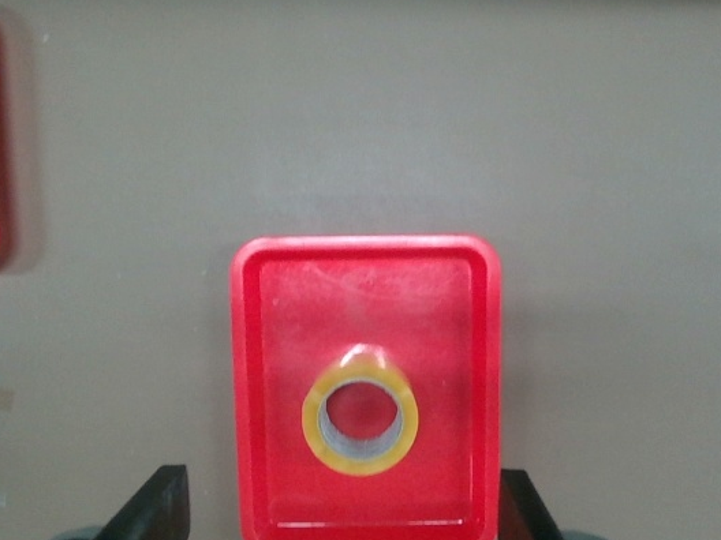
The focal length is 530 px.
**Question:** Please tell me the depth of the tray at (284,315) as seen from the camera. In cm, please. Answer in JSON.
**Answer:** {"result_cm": 54.9}

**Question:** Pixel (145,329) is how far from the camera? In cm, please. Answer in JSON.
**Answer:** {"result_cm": 55.6}

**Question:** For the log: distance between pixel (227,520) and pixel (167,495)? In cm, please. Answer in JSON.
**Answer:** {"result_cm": 48.5}

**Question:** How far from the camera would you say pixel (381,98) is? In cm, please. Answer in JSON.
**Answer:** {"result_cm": 53.5}

